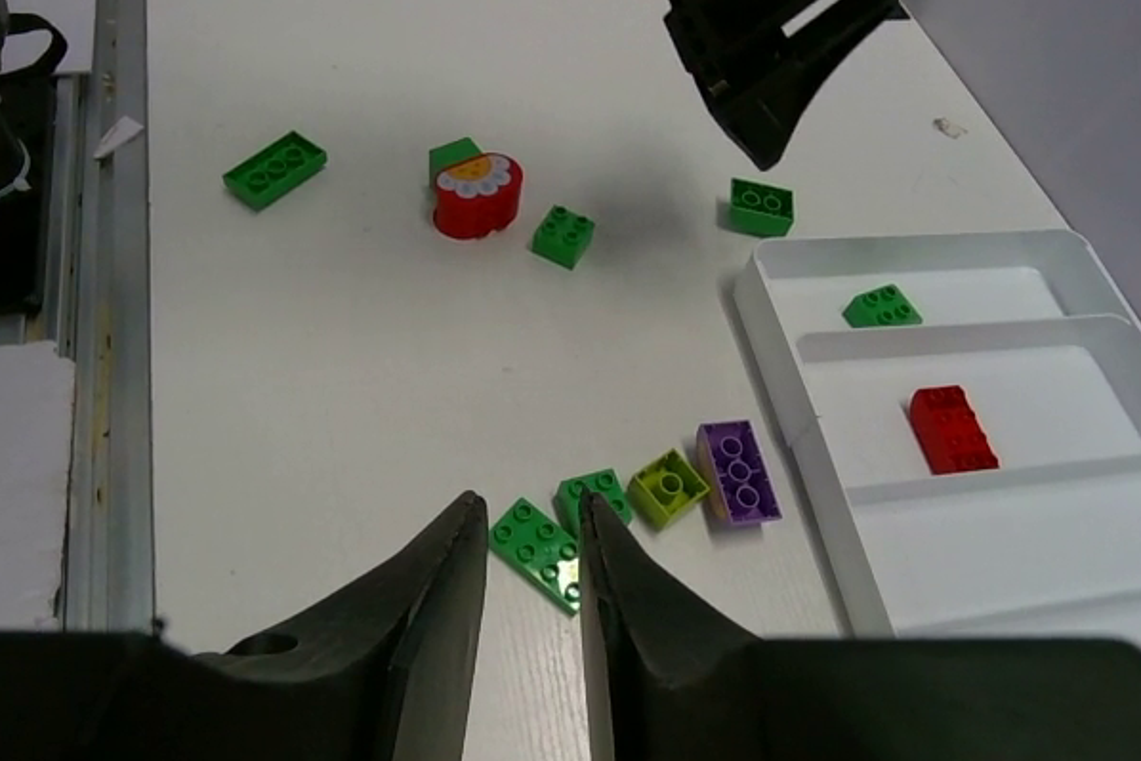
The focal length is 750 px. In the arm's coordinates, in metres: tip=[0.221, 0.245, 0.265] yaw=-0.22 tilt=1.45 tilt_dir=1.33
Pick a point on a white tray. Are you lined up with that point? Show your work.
White tray: at (1044, 544)
Spot straight below the gripper: (460, 730)
Offset right in the picture ≈ 0.348 m
Offset up in the picture ≈ 0.116 m
Picture right, in the arm's axes = (cos(yaw), sin(yaw)) = (cos(-0.22), sin(-0.22)) = (0.976, -0.218)
Picture up, in the arm's axes = (-sin(yaw), cos(yaw)) = (0.218, 0.976)
Move = offset right * picture right + offset up * picture up = 0.348 * (0.976, -0.218) + 0.116 * (0.218, 0.976) = (0.365, 0.037) m
Target = tip + move = (0.221, 0.245) + (0.365, 0.037) = (0.586, 0.282) m
Length of the move = sqrt(0.365^2 + 0.037^2) = 0.367 m
Lined up (within 0.02 m)? 0.367 >= 0.02, so no
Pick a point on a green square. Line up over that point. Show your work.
Green square: at (666, 487)
Spot straight below the gripper: (460, 730)
Offset right in the picture ≈ 0.108 m
Offset up in the picture ≈ 0.134 m
Picture right, in the arm's axes = (cos(yaw), sin(yaw)) = (cos(-0.22), sin(-0.22)) = (0.976, -0.218)
Picture up, in the arm's axes = (-sin(yaw), cos(yaw)) = (0.218, 0.976)
Move = offset right * picture right + offset up * picture up = 0.108 * (0.976, -0.218) + 0.134 * (0.218, 0.976) = (0.135, 0.107) m
Target = tip + move = (0.221, 0.245) + (0.135, 0.107) = (0.356, 0.352) m
Length of the move = sqrt(0.135^2 + 0.107^2) = 0.172 m
Lined up before the move (within 0.02 m)? 0.172 >= 0.02, so no
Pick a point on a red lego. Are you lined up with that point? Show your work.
Red lego: at (479, 187)
Spot straight below the gripper: (460, 730)
Offset right in the picture ≈ -0.015 m, ignoring height (the point only appears right of the landing spot because of the viewpoint)
Offset up in the picture ≈ 0.329 m
Picture right, in the arm's axes = (cos(yaw), sin(yaw)) = (cos(-0.22), sin(-0.22)) = (0.976, -0.218)
Picture up, in the arm's axes = (-sin(yaw), cos(yaw)) = (0.218, 0.976)
Move = offset right * picture right + offset up * picture up = -0.015 * (0.976, -0.218) + 0.329 * (0.218, 0.976) = (0.057, 0.324) m
Target = tip + move = (0.221, 0.245) + (0.057, 0.324) = (0.278, 0.569) m
Length of the move = sqrt(0.057^2 + 0.324^2) = 0.329 m
Lined up (within 0.02 m)? 0.329 >= 0.02, so no
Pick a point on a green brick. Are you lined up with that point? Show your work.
Green brick: at (527, 538)
Spot straight below the gripper: (460, 730)
Offset right in the picture ≈ 0.029 m
Offset up in the picture ≈ 0.097 m
Picture right, in the arm's axes = (cos(yaw), sin(yaw)) = (cos(-0.22), sin(-0.22)) = (0.976, -0.218)
Picture up, in the arm's axes = (-sin(yaw), cos(yaw)) = (0.218, 0.976)
Move = offset right * picture right + offset up * picture up = 0.029 * (0.976, -0.218) + 0.097 * (0.218, 0.976) = (0.049, 0.088) m
Target = tip + move = (0.221, 0.245) + (0.049, 0.088) = (0.270, 0.333) m
Length of the move = sqrt(0.049^2 + 0.088^2) = 0.101 m
Lined up (within 0.02 m)? 0.101 >= 0.02, so no
